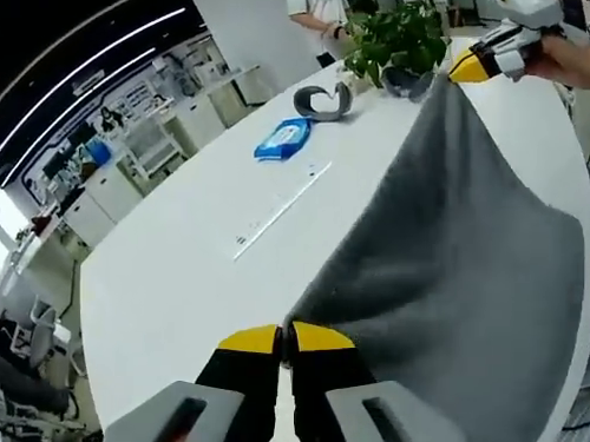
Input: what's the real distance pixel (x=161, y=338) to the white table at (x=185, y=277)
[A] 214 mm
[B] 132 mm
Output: [B]
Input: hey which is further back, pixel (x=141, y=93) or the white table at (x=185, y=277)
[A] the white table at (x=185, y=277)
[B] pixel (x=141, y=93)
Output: [B]
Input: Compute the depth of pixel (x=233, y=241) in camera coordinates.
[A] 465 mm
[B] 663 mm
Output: [A]
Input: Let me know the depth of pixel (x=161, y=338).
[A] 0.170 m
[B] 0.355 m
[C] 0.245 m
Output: [B]
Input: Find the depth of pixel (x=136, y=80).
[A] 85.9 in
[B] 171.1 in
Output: [B]
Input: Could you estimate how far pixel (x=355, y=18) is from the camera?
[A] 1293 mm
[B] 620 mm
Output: [B]
